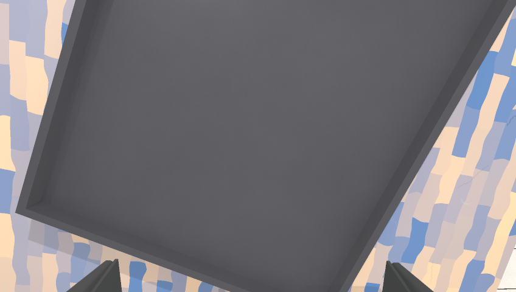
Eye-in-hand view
<question>Which side of the fingers is the tray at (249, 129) on, and how far over? A rough figure will do.</question>
<answer>Just about 2 millimeters left.</answer>
<question>How far above or below the gripper's pointing line is the tray in the wrist camera image? A rough figure will do.</question>
<answer>Roughly 29 millimeters up.</answer>
<question>how far is the point at (373, 193) off the gripper centerline, left or right? A rough figure will do.</question>
<answer>Just about 64 millimeters right.</answer>
<question>Please give the three-axis offset from the jaws to the point at (65, 4). A rough figure will do.</question>
<answer>Roughly 87 millimeters left, 88 millimeters up and 77 millimeters forward.</answer>
